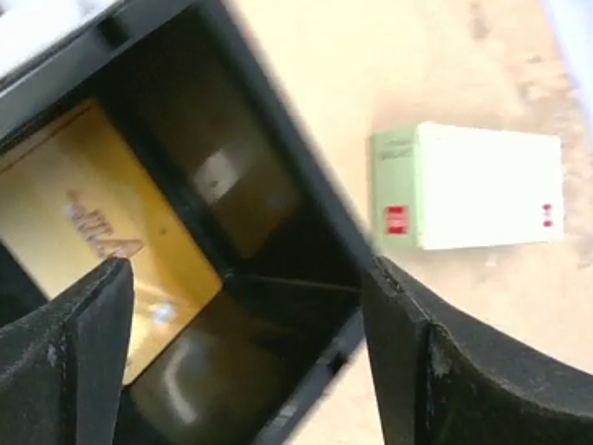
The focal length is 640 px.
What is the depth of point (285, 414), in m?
0.18
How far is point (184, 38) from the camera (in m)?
0.17
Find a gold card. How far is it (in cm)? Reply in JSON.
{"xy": [69, 201], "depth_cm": 21.8}
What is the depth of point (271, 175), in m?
0.19
